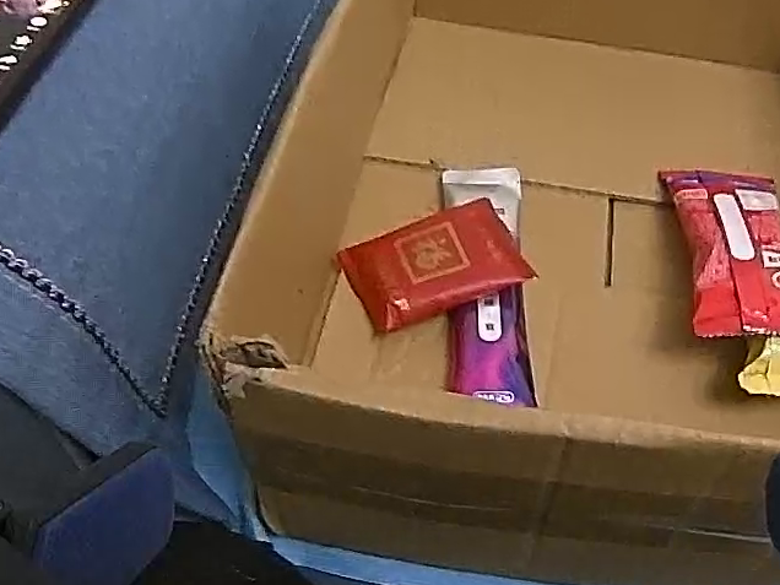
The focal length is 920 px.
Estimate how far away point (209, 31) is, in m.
0.410
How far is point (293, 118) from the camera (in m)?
0.360
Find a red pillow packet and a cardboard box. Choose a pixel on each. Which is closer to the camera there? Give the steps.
Red pillow packet: at (445, 260), depth ≈ 41.3 cm
Cardboard box: at (589, 44), depth ≈ 56.3 cm
Comparison: 41.3 < 56.3
Answer: red pillow packet
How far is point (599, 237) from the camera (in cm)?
46.1
